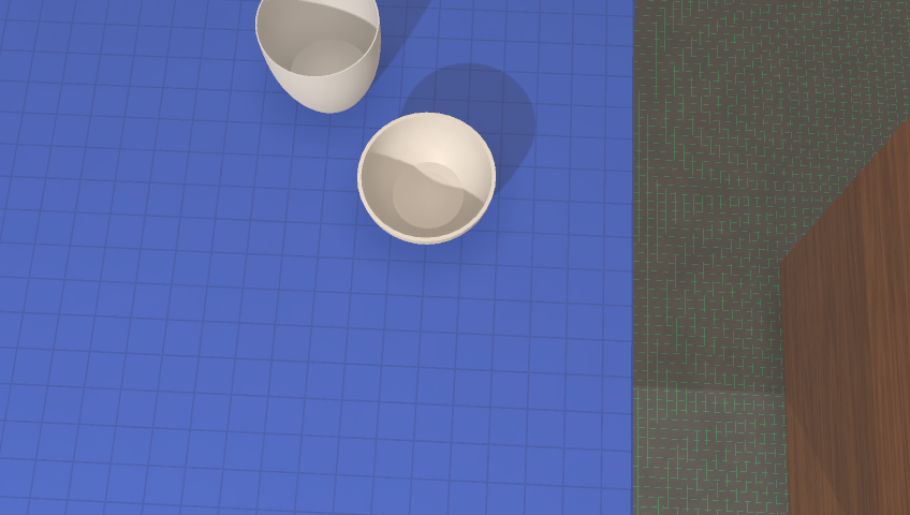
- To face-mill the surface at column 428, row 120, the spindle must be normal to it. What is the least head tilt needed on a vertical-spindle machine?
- Approximately 78°
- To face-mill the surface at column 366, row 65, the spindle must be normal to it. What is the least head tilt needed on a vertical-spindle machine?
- Approximately 88°
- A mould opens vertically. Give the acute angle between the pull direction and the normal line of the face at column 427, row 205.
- Approximately 0°
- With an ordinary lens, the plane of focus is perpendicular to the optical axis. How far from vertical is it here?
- Approximately 72°
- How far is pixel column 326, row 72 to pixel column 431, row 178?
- Approximately 0.13 m
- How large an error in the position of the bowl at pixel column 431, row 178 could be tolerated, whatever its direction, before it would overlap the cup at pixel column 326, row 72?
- Approximately 0.04 m
